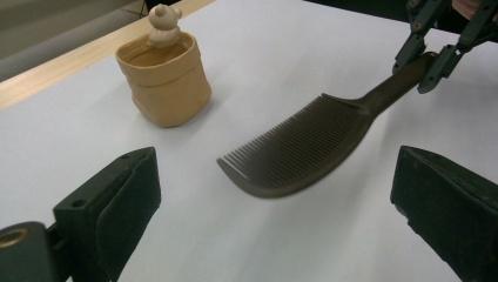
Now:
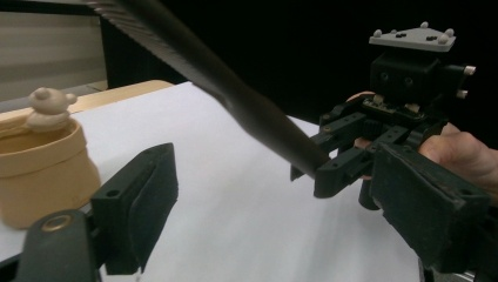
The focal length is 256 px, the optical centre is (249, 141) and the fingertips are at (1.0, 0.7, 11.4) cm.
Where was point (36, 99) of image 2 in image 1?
[156, 15]
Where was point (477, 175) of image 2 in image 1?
out of view
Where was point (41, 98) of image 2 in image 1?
[160, 14]
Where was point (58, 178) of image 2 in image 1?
[188, 85]
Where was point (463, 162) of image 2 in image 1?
out of view
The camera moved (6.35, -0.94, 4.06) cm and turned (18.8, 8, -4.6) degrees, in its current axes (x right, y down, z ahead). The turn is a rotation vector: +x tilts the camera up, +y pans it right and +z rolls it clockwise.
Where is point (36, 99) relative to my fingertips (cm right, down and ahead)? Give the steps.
Same point in image 1: (156, 15)
Lens distortion: small
Corrected for the turn = (156, 15) rotated by (-18.8, -8, 4.6) degrees = (132, 96)
Shift in x = 132 − 36 = 96 px
Pixels from centre = 132 − 249 = -117 px
Depth = (focal length × move right − pixels from centre × move ahead) ÷ shift = (256 × 6.35 − (-117) × 4.06) ÷ 96 = (1625.6 − (-475.02)) ÷ 96 = 2100.62 ÷ 96 = 21.9 cm
Right of the camera ≈ -18.4 cm
Down from the camera ≈ -3.6 cm
Offset = (right, down, depth) − fingertips = (-18.4, -3.6, 21.9) − (1.0, 0.7, 11.4) = (-19.4, -4.3, 10.5) cm
Would closing now pinch that exact spot? no
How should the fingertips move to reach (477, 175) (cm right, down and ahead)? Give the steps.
Same point in image 1: out of view, so can't triangulate
Estimated depth ≈ 21.0 cm
Right of the camera ≈ 18.9 cm
Down from the camera ≈ 2.9 cm
Offset = (right, down, depth) − fingertips = (18.9, 2.9, 21.0) − (1.0, 0.7, 11.4) = (17.9, 2.2, 9.6) cm
Would closing now pinch that exact spot? no
